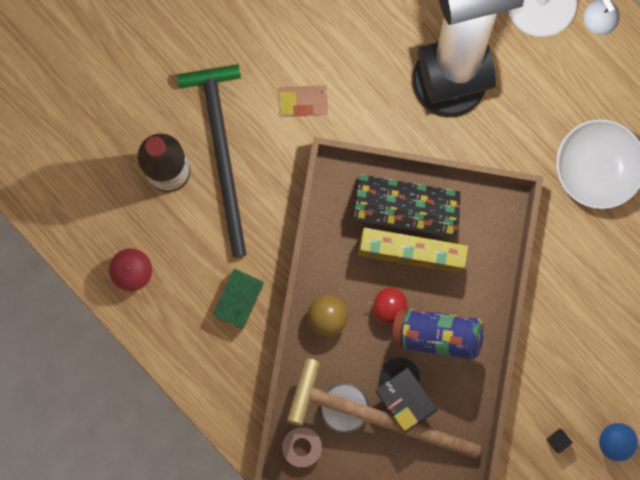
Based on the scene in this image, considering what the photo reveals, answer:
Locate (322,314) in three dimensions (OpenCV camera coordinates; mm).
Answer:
(4, 126, 2685)

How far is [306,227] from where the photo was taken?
2.77 metres

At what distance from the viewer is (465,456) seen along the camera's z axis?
8.983 ft

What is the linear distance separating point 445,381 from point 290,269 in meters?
0.33

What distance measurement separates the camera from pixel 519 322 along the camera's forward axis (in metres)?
2.69

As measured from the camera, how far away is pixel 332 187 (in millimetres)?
2774

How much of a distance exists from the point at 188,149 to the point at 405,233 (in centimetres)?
40.8

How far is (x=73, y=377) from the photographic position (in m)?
3.56

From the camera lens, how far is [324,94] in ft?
9.15

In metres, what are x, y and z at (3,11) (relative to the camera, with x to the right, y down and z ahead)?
(-0.558, -0.403, 2.791)

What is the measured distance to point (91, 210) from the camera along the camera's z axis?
2.76 metres

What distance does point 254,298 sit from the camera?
2719 millimetres

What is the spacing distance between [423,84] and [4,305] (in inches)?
50.38

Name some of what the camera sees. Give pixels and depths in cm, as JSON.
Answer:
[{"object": "bottle", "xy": [164, 162], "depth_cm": 254.3}, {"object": "box", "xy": [406, 400], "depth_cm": 267.7}]

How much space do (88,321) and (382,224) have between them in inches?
43.26
